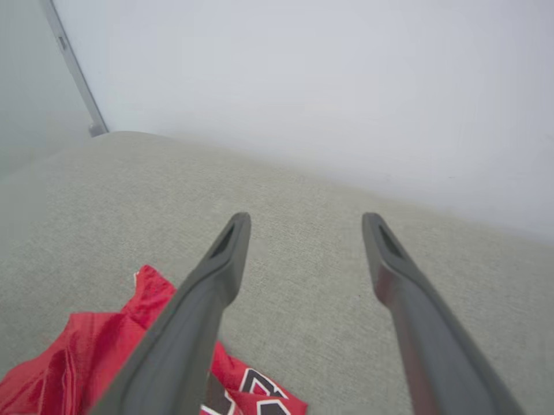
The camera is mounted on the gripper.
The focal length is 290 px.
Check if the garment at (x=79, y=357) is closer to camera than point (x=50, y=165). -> Yep
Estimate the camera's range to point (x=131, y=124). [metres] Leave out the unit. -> 0.961
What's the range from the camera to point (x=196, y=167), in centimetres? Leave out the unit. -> 51.7
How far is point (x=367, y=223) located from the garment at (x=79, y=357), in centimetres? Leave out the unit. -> 24.0
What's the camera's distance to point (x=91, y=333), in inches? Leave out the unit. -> 9.2
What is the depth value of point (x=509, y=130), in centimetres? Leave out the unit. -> 41.1
